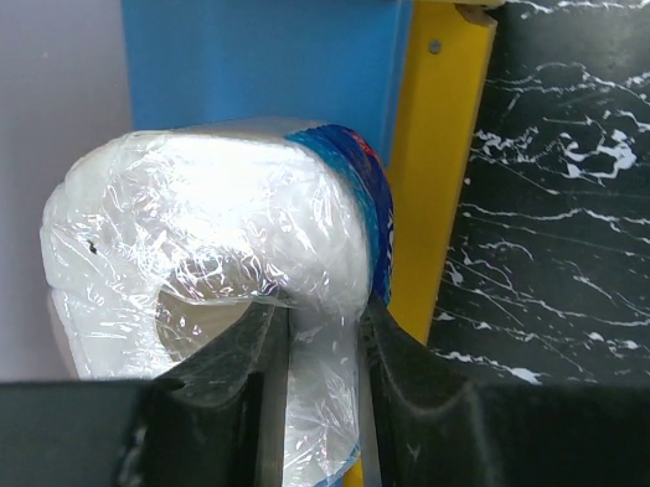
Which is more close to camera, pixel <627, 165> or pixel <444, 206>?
pixel <627, 165>
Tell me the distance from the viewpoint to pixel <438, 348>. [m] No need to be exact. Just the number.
0.44
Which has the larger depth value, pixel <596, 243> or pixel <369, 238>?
pixel <596, 243>
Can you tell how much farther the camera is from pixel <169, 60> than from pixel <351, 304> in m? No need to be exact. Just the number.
0.17
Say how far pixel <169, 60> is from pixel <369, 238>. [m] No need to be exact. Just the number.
0.23
